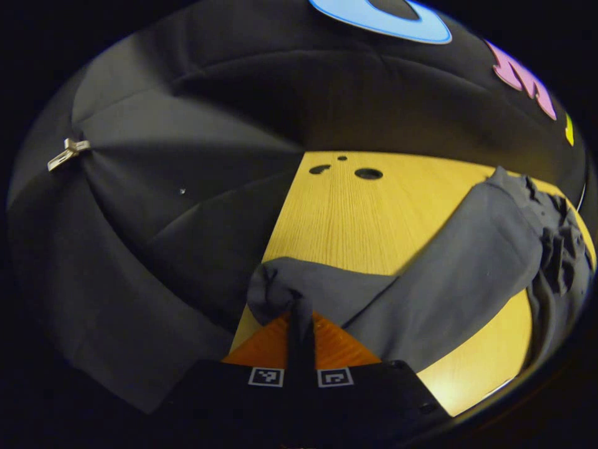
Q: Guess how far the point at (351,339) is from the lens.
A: 9.7 cm
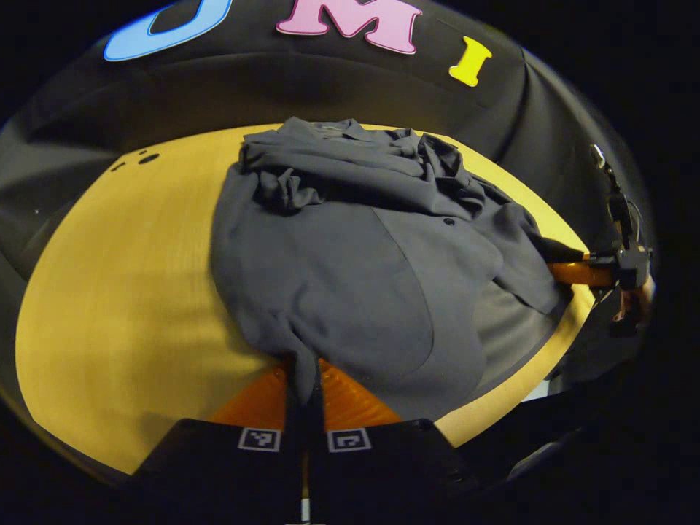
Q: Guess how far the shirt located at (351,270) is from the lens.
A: 18.9 cm
